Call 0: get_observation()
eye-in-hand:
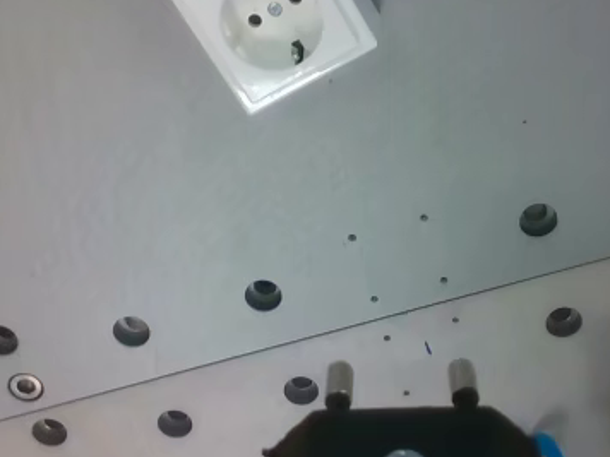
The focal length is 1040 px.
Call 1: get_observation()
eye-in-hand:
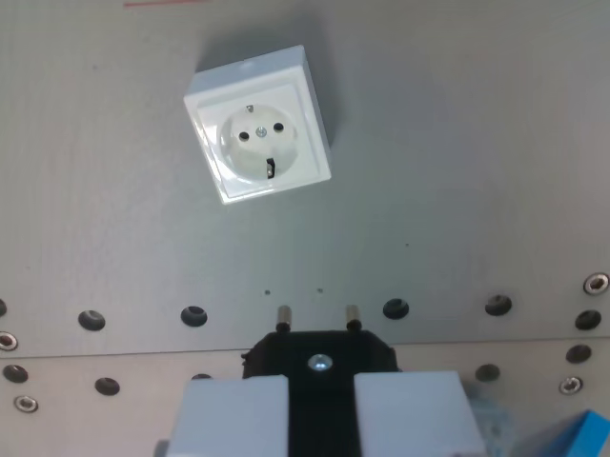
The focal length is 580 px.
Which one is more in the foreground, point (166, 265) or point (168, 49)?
That would be point (168, 49).
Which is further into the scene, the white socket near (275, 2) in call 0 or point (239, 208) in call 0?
point (239, 208) in call 0
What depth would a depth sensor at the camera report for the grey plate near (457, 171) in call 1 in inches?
13.9 in, roughly.
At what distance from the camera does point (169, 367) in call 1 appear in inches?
Somewhere near 16.6 in.
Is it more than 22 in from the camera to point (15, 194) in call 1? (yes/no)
No
